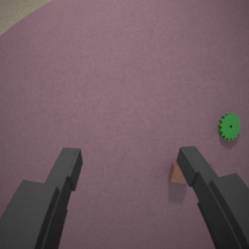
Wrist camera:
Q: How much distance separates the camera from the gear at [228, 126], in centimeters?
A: 20.7 cm.
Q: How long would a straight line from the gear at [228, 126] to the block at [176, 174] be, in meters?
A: 0.128 m.
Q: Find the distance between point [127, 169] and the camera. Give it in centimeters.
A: 24.6 cm.
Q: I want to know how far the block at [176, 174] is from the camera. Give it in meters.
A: 0.208 m.
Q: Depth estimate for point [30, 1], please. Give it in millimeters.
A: 1190 mm.
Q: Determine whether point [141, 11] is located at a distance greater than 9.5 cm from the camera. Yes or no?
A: Yes.
